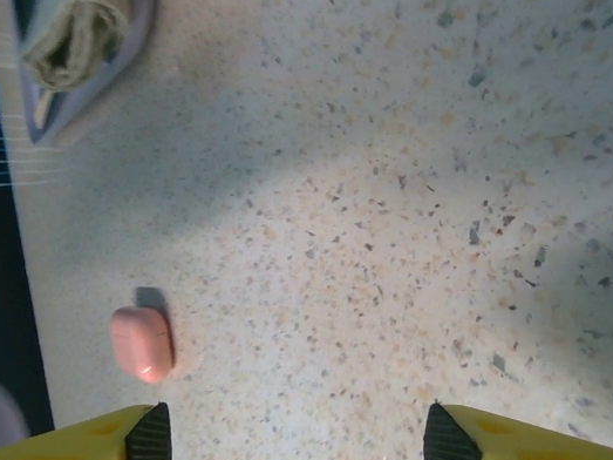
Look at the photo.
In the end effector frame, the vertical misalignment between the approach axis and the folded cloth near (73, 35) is 0.071 metres up.
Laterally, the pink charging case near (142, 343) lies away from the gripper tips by 0.086 metres left.
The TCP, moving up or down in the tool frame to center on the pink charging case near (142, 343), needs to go 0.088 metres down.
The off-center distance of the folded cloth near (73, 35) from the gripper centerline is 0.102 metres left.
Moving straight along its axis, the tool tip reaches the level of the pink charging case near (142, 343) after 0.144 metres.
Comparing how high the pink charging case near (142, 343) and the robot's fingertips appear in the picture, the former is higher.
